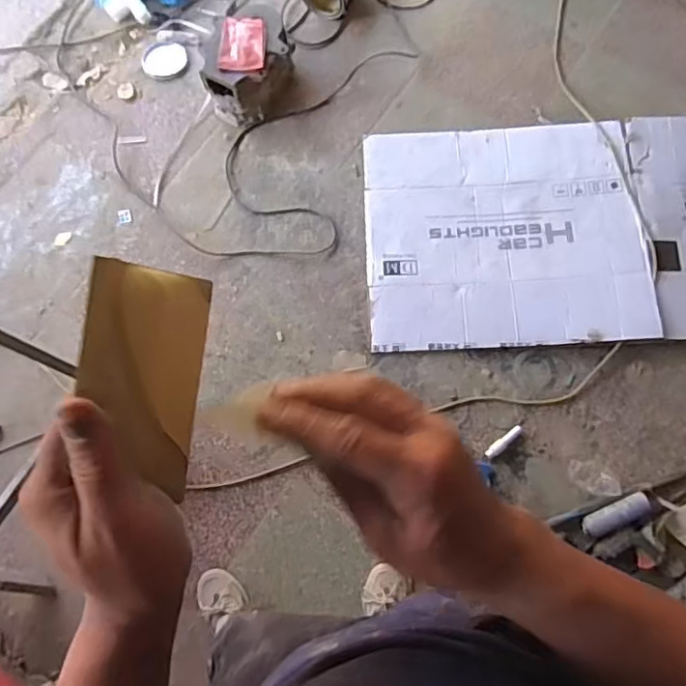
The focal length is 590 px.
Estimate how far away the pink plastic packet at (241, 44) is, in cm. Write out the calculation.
Edges: (242, 18), (242, 73)
Actual size parallel to the image plane: about 15.3 cm
Size in the image = 73 - 18 = 55 px
Distance from the camera = focal length * actual size / size in the image = 590 * 15.3 / 55 = 164.1 cm
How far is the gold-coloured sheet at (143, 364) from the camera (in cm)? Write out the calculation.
Edges: (202, 277), (172, 500)
Actual size parallel to the image plane: about 12.2 cm
Size in the image = sqrt((202 - 172)^2 + (500 - 277)^2) = 225 px
Distance from the camera = focal length * actual size / size in the image = 590 * 12.2 / 225 = 32.0 cm
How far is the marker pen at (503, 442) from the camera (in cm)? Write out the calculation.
Edges: (485, 458), (522, 426)
Actual size parallel to the image plane: about 12.3 cm
Size in the image = sqrt((522 - 485)^2 + (458 - 426)^2) = 49 px
Distance from the camera = focal length * actual size / size in the image = 590 * 12.3 / 49 = 148.1 cm
